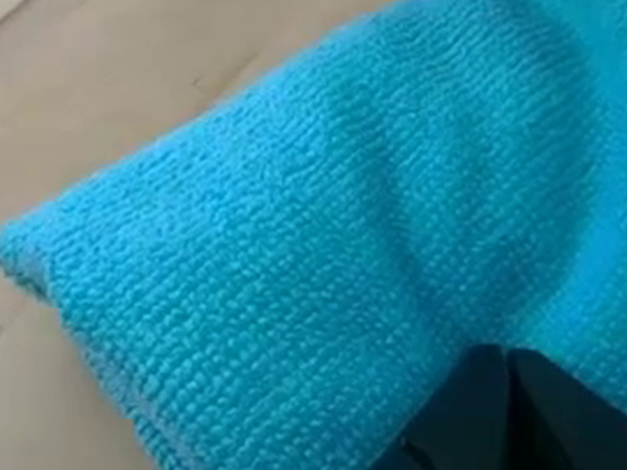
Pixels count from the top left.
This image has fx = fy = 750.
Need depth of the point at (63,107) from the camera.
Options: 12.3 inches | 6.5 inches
6.5 inches
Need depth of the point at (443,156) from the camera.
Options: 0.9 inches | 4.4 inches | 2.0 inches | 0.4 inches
4.4 inches
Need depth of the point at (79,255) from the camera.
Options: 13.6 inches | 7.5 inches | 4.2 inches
4.2 inches
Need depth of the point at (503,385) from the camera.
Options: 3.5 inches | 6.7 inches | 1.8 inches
3.5 inches
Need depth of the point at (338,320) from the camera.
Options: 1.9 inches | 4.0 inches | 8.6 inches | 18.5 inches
4.0 inches
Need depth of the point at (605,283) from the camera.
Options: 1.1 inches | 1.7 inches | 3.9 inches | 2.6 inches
3.9 inches
